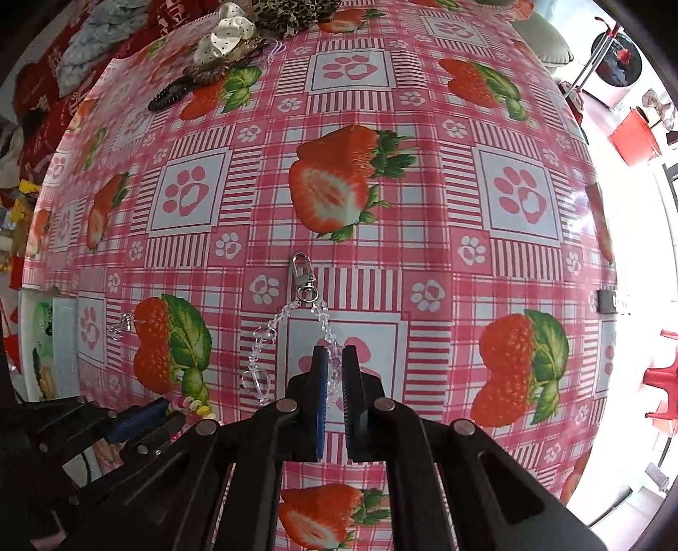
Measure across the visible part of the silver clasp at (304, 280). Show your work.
Physical size ≈ 3.1 cm
Edge pixels: (299, 252), (309, 303)
Apparent size = √((309 - 299)² + (303 - 252)²) = 52 px
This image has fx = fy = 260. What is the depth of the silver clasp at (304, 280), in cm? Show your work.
Depth = focal length · physical size / apparent size = 260 · 3.1 / 52 = 15.5 cm
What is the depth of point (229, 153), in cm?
17.3
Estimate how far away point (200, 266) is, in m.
0.17
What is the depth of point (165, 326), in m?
0.17
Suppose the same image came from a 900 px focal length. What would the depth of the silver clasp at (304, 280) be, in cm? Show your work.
Depth = focal length · physical size / apparent size = 900 · 3.1 / 52 = 53.7 cm
